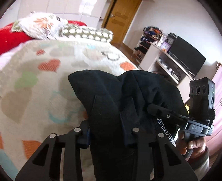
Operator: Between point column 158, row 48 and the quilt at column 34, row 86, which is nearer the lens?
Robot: quilt at column 34, row 86
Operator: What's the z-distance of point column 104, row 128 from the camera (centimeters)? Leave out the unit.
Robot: 8.5
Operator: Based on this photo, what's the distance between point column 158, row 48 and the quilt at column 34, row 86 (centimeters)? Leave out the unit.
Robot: 168.1
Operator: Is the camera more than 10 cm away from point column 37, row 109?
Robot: yes
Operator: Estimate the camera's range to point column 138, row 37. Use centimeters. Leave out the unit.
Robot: 217.2
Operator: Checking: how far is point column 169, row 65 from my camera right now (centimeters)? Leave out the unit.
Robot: 135.1
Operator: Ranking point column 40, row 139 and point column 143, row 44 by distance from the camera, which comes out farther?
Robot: point column 143, row 44
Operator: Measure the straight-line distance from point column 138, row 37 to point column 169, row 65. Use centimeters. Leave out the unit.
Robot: 145.6
